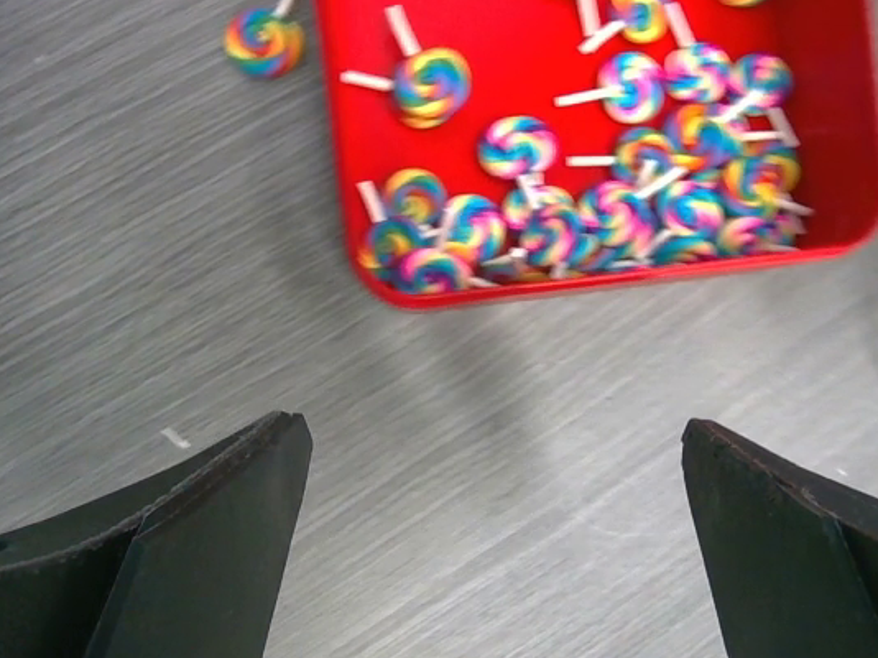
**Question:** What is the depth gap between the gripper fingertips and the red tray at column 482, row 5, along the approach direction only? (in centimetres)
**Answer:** 18.5 cm.

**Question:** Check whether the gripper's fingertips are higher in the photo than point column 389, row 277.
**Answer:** No.

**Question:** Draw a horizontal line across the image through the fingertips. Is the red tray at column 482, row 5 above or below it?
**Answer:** Above.

